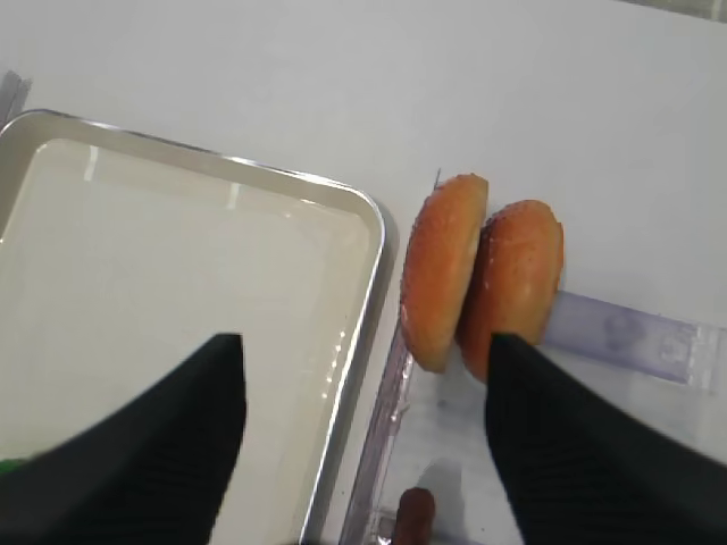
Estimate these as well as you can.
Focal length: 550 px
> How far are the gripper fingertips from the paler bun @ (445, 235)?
11.3 cm
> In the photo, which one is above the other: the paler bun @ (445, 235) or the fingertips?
the paler bun @ (445, 235)
